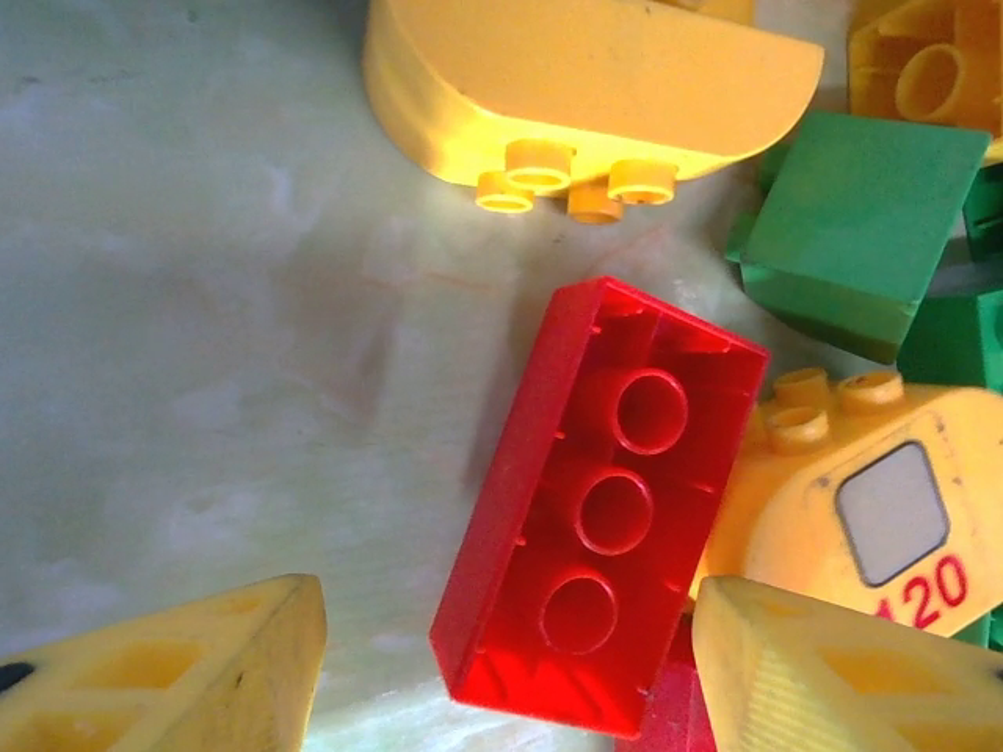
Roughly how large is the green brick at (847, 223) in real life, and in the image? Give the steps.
Real size ≈ 3.9 cm
Edges: (802, 330), (891, 121)
Apparent size = √((891 - 802)² + (330 - 121)²) = 227 px
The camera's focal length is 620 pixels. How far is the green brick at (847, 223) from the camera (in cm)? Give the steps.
Distance = focal length × real size / apparent size = 620 × 3.9 / 227 = 10.7 cm
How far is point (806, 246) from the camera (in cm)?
10.5
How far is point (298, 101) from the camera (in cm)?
9.8
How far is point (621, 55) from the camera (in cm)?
8.0
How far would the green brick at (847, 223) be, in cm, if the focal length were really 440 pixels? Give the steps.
Distance = focal length × real size / apparent size = 440 × 3.9 / 227 = 7.6 cm
